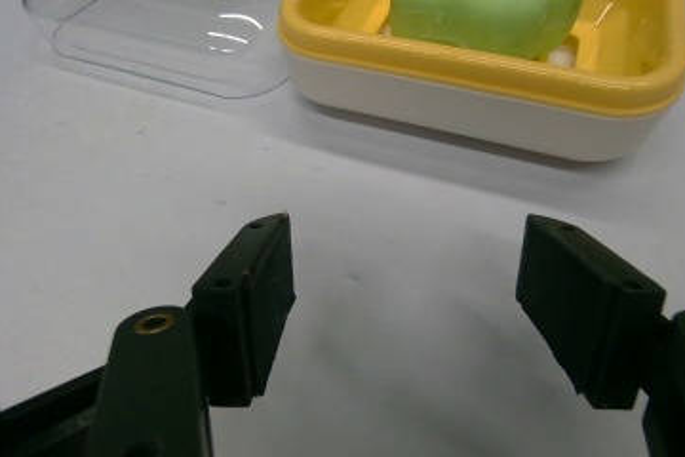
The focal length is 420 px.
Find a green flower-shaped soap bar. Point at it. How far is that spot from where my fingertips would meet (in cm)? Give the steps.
Where the fingertips would meet: pixel (403, 252), depth ≈ 11.2 cm
Green flower-shaped soap bar: pixel (512, 27), depth ≈ 12.4 cm
Ahead = object depth - fingertip depth = 12.4 - 11.2 = 1.2 cm
Right of the fingertips ≈ 3.4 cm
Down from the fingertips ≈ -6.7 cm
Distance = √(ahead² + right² + down²) = √(1.2² + 3.4² + (-6.7)²) = 7.6 cm
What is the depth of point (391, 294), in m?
0.121
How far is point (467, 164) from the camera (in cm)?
14.5
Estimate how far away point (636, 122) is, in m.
0.117
